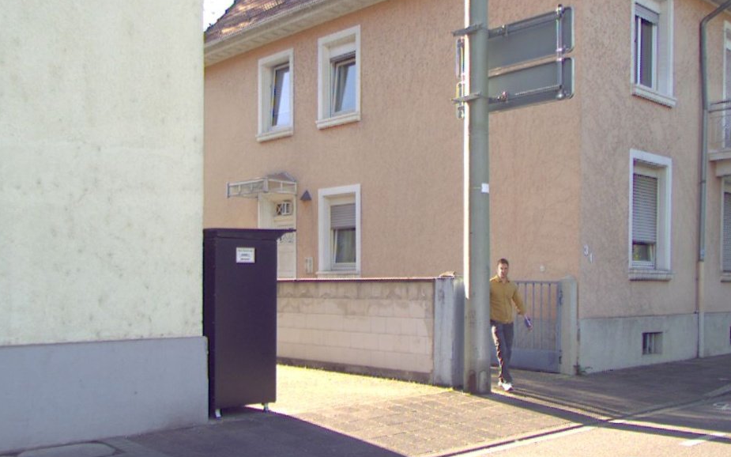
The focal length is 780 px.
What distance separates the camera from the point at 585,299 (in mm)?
13518

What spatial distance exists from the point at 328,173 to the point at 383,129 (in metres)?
1.80

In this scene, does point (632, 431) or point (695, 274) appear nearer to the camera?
point (632, 431)

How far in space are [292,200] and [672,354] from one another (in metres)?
8.90

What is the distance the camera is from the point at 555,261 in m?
13.8

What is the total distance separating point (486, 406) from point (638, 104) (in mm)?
7690

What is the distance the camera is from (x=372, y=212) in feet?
55.1

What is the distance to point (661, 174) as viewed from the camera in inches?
633

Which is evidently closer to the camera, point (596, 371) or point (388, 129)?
point (596, 371)

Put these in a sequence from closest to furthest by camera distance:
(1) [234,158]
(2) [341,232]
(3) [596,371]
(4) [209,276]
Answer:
(4) [209,276], (3) [596,371], (2) [341,232], (1) [234,158]

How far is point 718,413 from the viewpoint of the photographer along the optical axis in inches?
390

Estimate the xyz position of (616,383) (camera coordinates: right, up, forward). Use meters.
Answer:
(3.74, -2.26, 12.19)

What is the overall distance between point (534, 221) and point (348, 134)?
4.95m

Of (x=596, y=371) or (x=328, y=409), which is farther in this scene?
(x=596, y=371)

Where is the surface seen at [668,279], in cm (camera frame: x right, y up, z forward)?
(574, -97, 1573)

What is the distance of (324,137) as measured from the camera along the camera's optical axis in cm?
1783

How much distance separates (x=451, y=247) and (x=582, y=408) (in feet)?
19.0

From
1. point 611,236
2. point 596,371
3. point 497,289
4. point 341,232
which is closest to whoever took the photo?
point 497,289

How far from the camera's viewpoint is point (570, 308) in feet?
43.6

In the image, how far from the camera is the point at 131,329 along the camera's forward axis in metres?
7.32

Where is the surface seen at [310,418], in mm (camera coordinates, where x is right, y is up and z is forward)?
(-593, -1953, 8241)

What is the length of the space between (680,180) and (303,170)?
783 centimetres

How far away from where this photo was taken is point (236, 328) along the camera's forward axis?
27.0 ft
